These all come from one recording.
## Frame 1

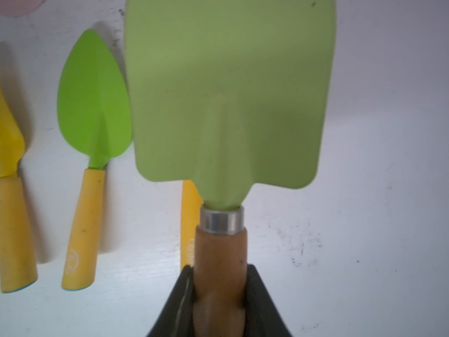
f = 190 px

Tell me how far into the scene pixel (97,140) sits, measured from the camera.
17.4 centimeters
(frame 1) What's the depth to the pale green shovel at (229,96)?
7.2 centimeters
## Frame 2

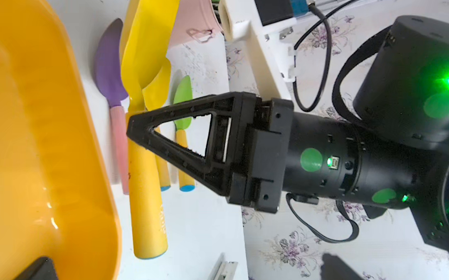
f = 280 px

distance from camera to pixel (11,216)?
21.6 centimeters
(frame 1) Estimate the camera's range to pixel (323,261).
20.4 centimeters
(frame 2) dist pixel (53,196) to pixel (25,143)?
5.2 centimeters
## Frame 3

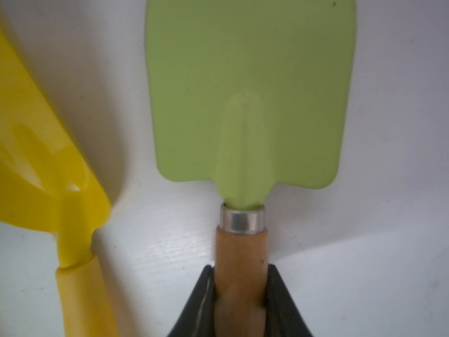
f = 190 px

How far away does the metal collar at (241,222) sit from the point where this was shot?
7.2 centimeters
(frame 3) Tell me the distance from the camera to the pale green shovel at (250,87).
7.0 centimeters
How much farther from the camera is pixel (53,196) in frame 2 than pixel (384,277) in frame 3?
15.0 centimeters
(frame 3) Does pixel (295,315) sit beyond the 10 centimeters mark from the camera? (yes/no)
No
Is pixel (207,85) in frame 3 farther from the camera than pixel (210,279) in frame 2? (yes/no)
No
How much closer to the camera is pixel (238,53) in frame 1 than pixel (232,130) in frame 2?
11.4 centimeters
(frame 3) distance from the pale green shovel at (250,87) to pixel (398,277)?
12.3 centimeters
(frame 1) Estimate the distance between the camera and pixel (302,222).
19.8 centimeters
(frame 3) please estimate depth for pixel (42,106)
7.8 centimeters
